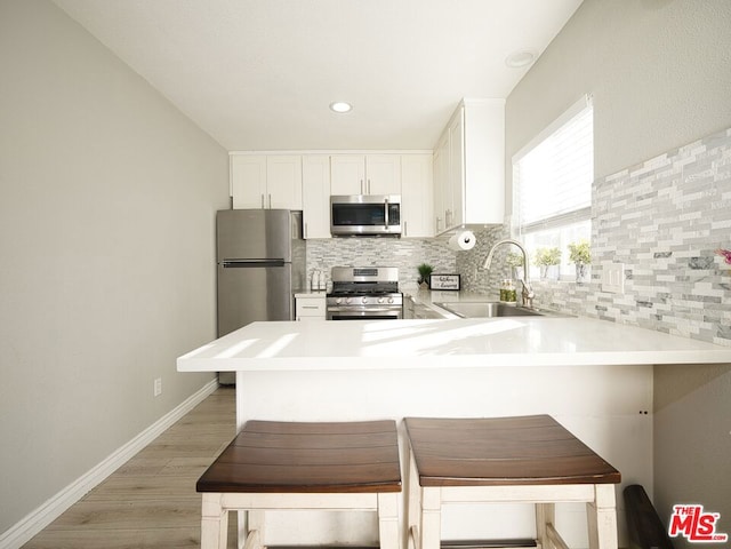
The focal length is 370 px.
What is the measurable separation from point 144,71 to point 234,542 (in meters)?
2.68

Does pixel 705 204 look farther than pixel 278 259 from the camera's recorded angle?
No

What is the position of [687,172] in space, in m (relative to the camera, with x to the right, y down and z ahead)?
(1.01, -0.32, 1.16)

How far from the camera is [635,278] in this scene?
1.38 m

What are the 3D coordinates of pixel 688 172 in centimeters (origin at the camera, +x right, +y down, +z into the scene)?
(101, -32, 115)

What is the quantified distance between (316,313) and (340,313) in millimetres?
240

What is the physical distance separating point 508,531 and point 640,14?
6.40 feet

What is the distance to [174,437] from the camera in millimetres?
2492

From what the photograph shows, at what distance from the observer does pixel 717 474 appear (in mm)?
1087

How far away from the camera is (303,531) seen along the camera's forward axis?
4.27 ft

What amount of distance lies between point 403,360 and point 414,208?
3.14m

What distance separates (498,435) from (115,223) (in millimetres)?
2265

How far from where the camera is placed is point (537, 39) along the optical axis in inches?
79.0

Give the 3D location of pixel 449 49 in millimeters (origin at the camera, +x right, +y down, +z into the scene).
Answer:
(477, -1276, 2094)

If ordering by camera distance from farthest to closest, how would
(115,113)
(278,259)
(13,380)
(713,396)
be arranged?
(278,259)
(115,113)
(13,380)
(713,396)

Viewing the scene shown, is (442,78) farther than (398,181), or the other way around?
(398,181)

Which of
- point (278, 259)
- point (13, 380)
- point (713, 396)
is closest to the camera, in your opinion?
point (713, 396)

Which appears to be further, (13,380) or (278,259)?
(278,259)

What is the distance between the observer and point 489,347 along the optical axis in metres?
1.03

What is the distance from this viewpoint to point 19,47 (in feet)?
5.10

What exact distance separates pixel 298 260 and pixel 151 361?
1.66 metres

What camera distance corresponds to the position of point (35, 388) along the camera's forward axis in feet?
5.28

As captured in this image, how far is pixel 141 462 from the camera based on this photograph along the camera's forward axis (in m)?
2.16
